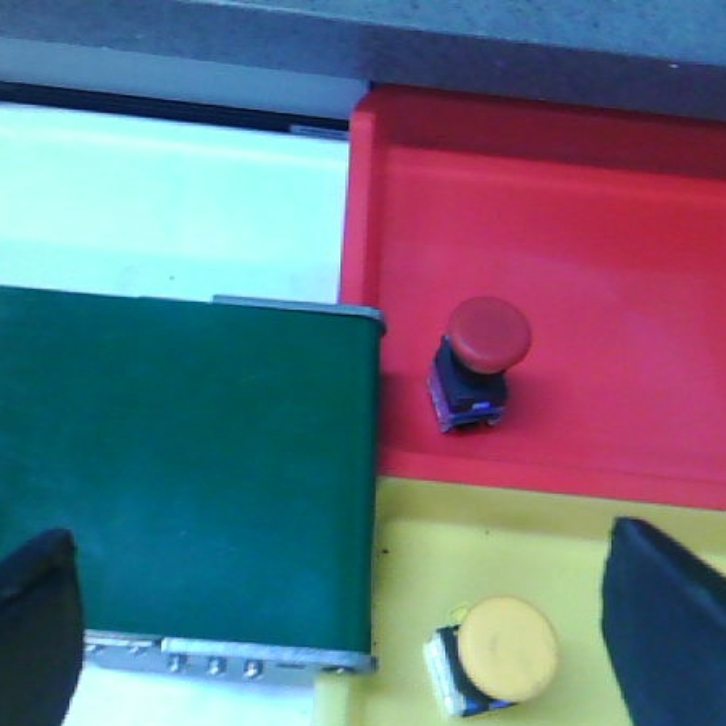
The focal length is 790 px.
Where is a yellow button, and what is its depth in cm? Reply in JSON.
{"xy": [504, 641], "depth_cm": 29.6}
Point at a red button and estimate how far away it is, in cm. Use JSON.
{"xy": [491, 331], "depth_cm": 35.4}
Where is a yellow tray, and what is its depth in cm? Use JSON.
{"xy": [458, 544], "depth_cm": 38.7}
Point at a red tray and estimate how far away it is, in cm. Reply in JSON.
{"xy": [676, 257], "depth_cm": 48.0}
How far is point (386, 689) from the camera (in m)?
0.354
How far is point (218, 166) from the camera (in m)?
0.487
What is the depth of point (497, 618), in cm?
29.9
